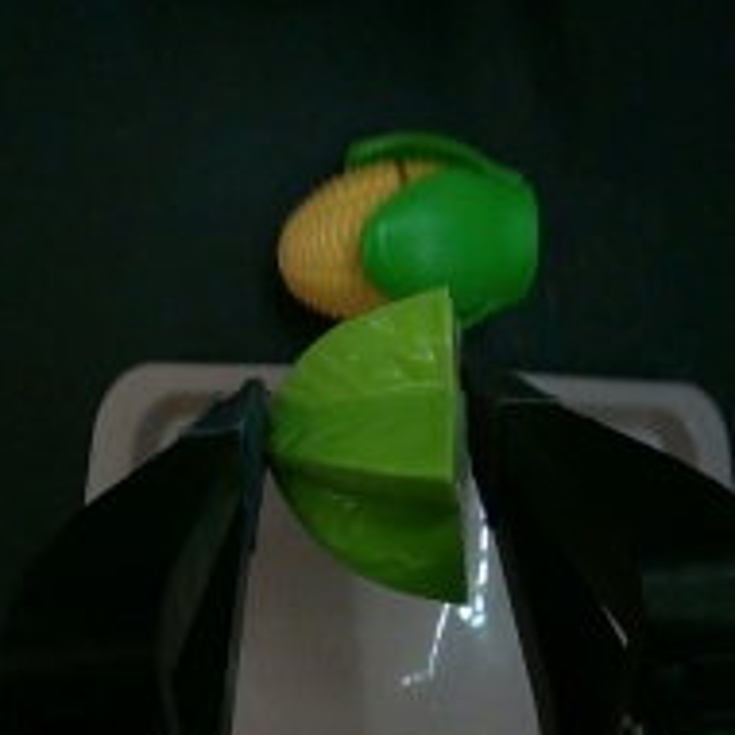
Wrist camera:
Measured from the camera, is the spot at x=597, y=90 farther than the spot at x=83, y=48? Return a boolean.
True
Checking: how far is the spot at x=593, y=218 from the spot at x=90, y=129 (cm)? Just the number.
18.9
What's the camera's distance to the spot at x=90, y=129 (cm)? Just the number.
20.6
